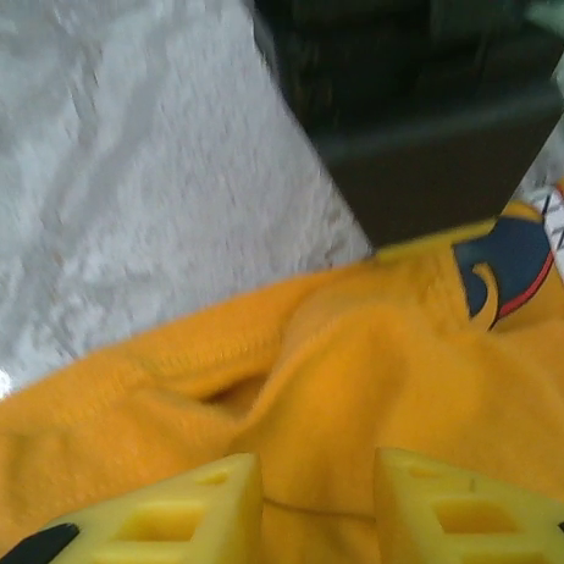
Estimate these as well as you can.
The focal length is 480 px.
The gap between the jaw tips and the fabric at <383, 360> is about 57mm.
